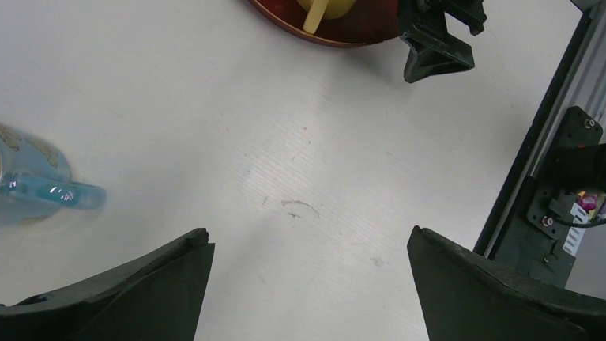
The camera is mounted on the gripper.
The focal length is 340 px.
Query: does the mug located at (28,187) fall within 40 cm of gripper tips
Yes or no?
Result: Yes
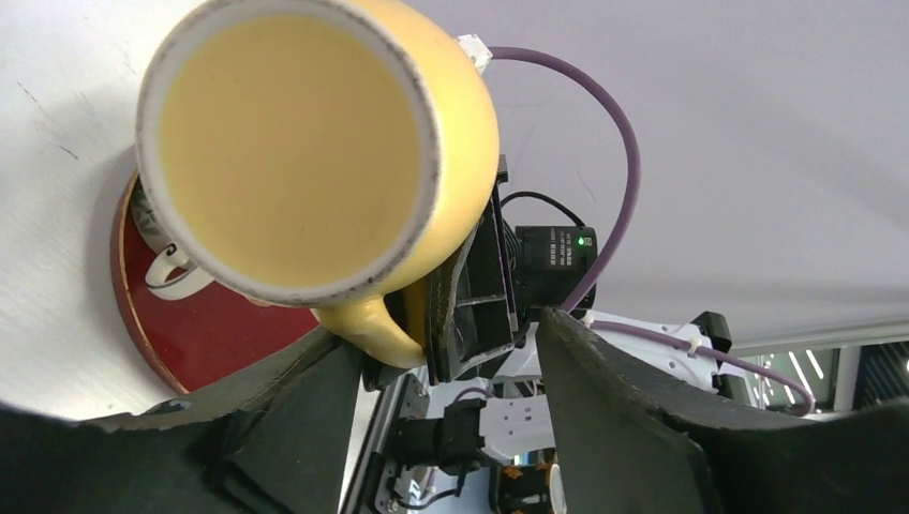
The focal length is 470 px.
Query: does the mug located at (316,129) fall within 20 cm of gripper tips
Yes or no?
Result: Yes
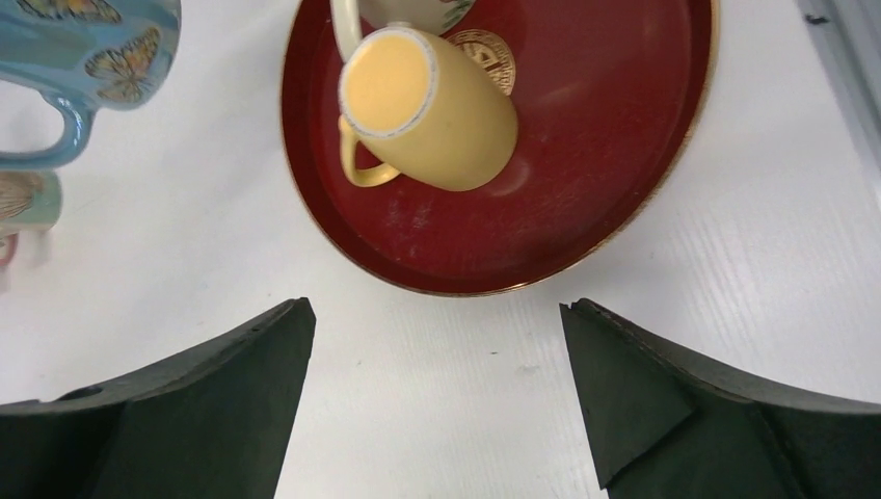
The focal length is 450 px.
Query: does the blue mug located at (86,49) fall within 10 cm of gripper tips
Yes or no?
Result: No
